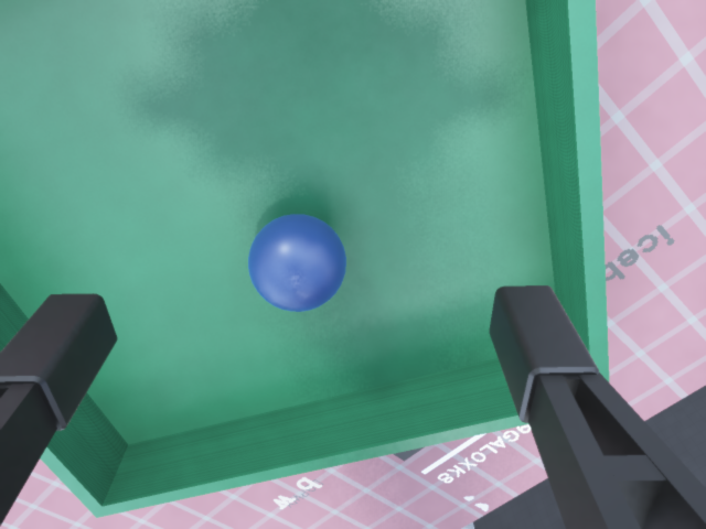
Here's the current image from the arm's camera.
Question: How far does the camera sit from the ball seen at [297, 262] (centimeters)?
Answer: Its depth is about 16.6 cm.

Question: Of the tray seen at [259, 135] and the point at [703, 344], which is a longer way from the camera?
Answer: I'd go with the point at [703, 344].

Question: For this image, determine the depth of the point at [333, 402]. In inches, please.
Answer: Approximately 9.5 in.

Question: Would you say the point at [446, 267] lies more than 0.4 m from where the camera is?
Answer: no

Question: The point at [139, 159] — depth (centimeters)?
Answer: 18.0 cm.

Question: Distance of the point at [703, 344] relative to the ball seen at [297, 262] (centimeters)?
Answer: 20.0 cm or so.

